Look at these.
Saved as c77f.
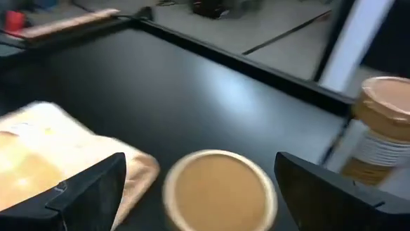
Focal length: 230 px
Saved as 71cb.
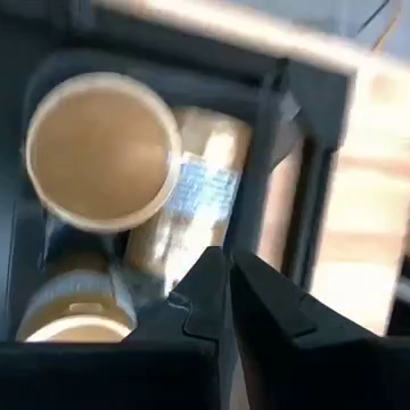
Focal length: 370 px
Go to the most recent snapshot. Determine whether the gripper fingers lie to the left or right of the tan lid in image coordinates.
right
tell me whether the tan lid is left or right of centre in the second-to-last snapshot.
right
